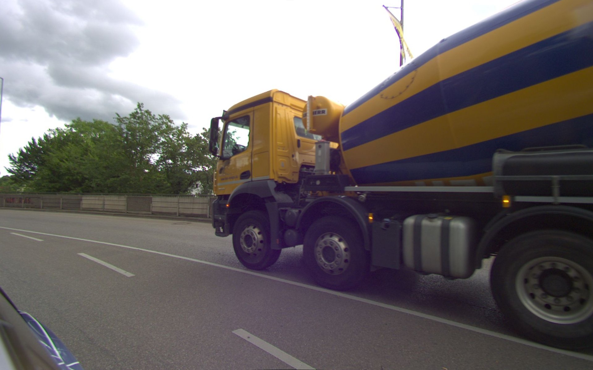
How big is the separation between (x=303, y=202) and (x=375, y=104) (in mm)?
1911

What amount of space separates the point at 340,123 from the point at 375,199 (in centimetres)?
136

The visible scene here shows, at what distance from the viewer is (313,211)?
504 cm

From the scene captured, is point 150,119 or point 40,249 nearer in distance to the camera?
point 40,249

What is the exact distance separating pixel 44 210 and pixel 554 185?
2490 centimetres

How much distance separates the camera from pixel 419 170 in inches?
196

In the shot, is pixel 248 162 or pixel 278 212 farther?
pixel 248 162

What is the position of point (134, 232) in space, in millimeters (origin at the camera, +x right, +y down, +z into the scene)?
(-5484, 1627, 10720)

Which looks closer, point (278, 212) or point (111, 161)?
point (278, 212)

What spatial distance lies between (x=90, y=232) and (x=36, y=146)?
105ft

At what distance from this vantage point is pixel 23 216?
17.4 metres

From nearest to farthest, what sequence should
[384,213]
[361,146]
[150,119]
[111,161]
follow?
1. [384,213]
2. [361,146]
3. [150,119]
4. [111,161]

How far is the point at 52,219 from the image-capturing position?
15.6m

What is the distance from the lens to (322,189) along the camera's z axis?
4797 mm

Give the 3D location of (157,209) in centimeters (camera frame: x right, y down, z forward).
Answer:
(-682, 128, 1563)

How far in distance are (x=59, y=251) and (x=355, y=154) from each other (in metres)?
7.34

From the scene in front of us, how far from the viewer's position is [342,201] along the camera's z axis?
5.21 meters

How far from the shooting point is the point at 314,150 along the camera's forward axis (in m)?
4.77

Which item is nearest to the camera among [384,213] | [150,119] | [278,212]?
[384,213]

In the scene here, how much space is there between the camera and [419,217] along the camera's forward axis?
4.34 metres

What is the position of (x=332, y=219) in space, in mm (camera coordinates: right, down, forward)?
(596, 514, 4561)

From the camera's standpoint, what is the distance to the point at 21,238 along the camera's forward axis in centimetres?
948

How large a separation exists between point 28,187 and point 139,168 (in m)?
11.8
